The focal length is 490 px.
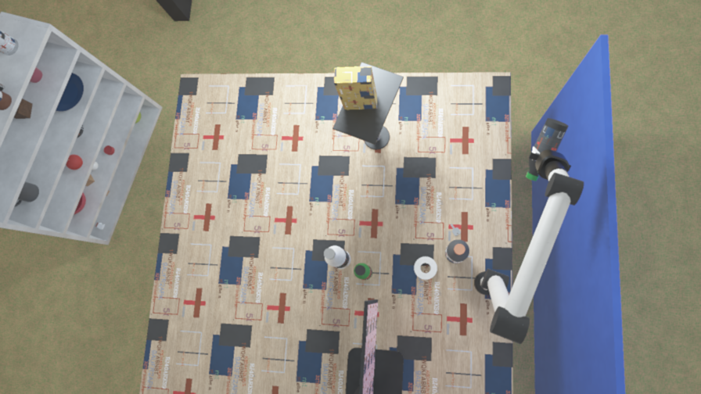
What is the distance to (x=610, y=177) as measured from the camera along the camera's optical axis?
1.29 m

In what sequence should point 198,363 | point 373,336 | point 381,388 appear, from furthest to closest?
point 198,363
point 381,388
point 373,336

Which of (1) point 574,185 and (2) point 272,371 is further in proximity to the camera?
(2) point 272,371

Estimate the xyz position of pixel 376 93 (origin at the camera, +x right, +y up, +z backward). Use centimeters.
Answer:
(7.1, 28.0, -131.4)

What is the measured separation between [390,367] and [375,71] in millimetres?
868

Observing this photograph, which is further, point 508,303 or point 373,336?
point 373,336

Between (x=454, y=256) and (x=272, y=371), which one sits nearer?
(x=454, y=256)

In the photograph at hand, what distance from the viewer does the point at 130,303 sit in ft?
7.49

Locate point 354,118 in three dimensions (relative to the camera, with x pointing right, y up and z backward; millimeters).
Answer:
(12, 213, -1321)

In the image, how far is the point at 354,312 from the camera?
1.52m

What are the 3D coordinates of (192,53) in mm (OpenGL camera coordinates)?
(-814, 737, -2501)

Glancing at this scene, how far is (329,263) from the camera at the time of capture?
1.41 metres

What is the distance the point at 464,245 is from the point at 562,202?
1.477ft

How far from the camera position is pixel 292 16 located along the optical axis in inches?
97.13

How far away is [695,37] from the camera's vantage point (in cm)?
218.3

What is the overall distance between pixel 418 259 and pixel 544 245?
582mm

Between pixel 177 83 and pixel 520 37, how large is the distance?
1701mm

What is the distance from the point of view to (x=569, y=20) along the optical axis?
2.27 m

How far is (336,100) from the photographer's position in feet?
5.46

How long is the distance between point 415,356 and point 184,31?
201.5 cm

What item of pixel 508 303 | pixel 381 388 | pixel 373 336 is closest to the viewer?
pixel 508 303

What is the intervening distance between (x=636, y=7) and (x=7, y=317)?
10.870 ft

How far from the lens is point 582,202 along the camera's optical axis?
148.1cm
